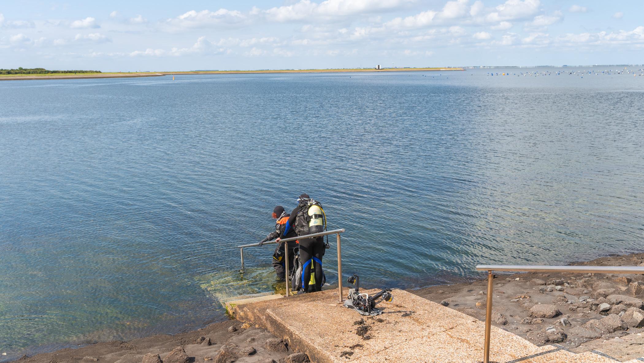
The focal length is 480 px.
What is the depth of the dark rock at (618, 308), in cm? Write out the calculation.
Edge pixels: (608, 311), (626, 308)
True span ≈ 31.4 cm
Span in the image = √((626 − 608)² + (311 − 308)²) = 18 px
Depth = focal length × true span ÷ span in the image = 480 × 31.4 ÷ 18 = 837.3 cm
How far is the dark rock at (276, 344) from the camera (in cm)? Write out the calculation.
Edge pixels: (264, 345), (287, 347)
True span ≈ 31.4 cm
Span in the image = √((287 − 264)² + (347 − 345)²) = 23 px
Depth = focal length × true span ÷ span in the image = 480 × 31.4 ÷ 23 = 655.3 cm
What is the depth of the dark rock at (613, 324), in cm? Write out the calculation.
Edge pixels: (604, 328), (622, 319)
True span ≈ 28.9 cm
Span in the image = √((622 − 604)² + (328 − 319)²) = 20 px
Depth = focal length × true span ÷ span in the image = 480 × 28.9 ÷ 20 = 693.6 cm
